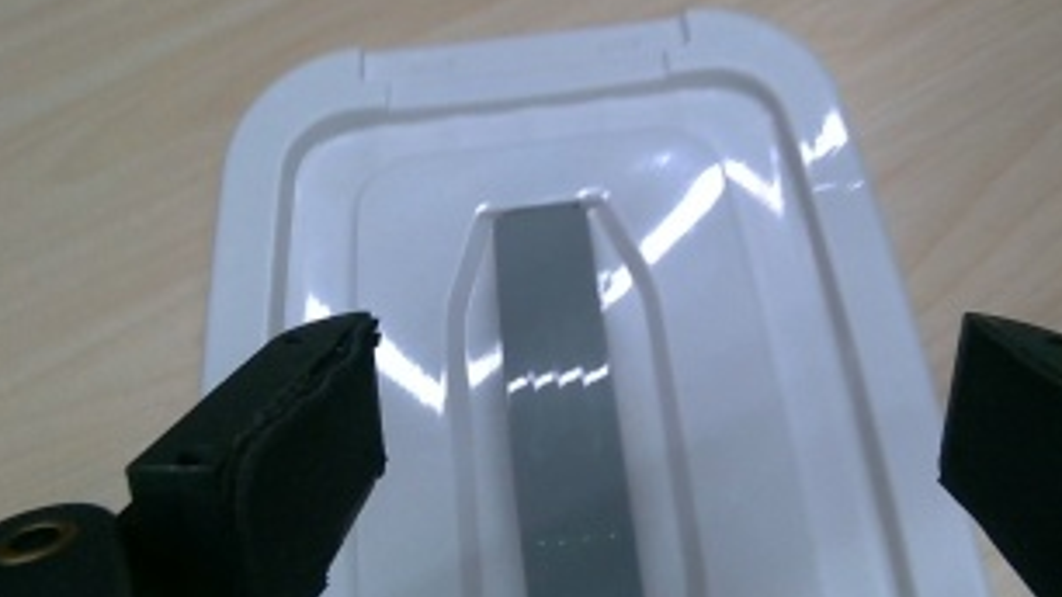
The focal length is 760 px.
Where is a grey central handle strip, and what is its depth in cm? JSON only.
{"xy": [577, 532], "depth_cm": 15.8}
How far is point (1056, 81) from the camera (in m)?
0.217
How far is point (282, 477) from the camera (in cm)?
7.1
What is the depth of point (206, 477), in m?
0.063
